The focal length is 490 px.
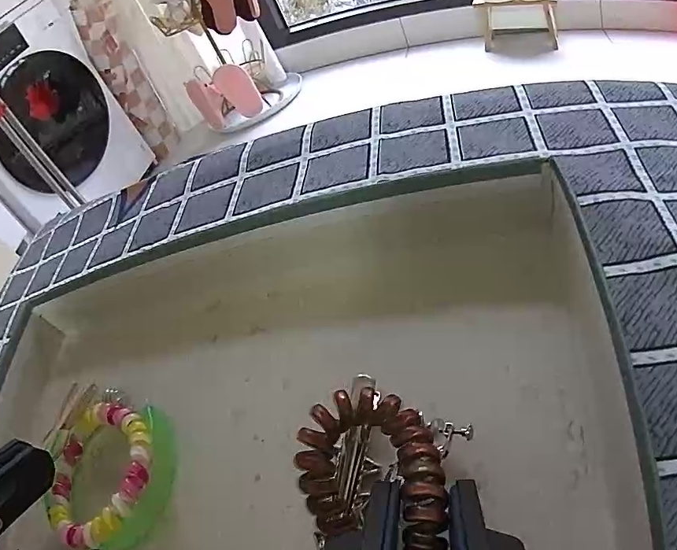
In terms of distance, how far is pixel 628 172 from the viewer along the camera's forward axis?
0.19 meters

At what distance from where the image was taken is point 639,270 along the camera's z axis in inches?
6.21

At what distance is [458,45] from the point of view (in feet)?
5.33

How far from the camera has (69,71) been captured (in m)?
1.39

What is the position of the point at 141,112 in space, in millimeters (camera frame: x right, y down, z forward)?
(-775, -658, 1710)

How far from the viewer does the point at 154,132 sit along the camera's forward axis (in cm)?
178.5

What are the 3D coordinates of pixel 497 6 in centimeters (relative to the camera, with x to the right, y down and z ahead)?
(48.7, -95.3, 142.1)

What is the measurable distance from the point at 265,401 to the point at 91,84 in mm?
1759

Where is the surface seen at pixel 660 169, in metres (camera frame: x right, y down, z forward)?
(0.145, -0.057, 0.187)

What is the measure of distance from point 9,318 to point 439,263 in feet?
1.14

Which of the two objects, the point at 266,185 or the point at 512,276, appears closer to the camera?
the point at 512,276

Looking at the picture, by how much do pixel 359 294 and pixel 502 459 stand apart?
87 millimetres

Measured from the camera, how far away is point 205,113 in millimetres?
1706

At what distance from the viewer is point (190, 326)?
8.69 inches

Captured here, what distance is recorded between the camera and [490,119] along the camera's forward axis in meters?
0.25

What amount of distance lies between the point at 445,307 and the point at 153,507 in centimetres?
13.3

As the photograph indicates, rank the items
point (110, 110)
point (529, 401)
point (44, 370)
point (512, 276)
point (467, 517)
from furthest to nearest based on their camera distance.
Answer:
point (110, 110), point (44, 370), point (512, 276), point (529, 401), point (467, 517)

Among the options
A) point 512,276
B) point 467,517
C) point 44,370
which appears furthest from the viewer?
point 44,370

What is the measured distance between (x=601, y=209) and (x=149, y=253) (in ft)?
0.68

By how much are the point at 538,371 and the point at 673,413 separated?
4.8 cm

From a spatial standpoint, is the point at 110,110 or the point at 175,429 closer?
the point at 175,429

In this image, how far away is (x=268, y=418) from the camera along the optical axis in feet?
0.56

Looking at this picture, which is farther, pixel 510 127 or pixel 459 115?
pixel 459 115
